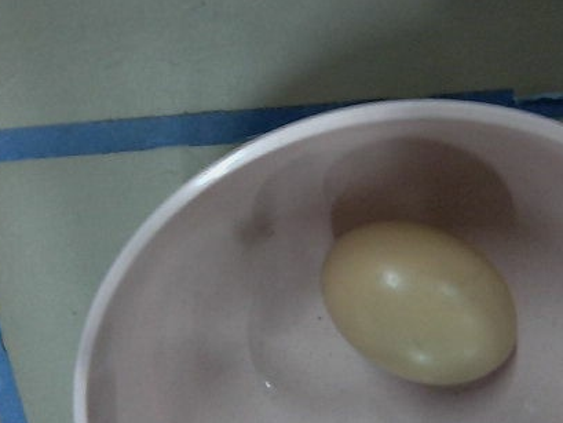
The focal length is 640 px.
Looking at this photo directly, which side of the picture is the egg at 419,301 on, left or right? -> Right
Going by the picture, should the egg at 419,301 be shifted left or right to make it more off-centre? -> Right
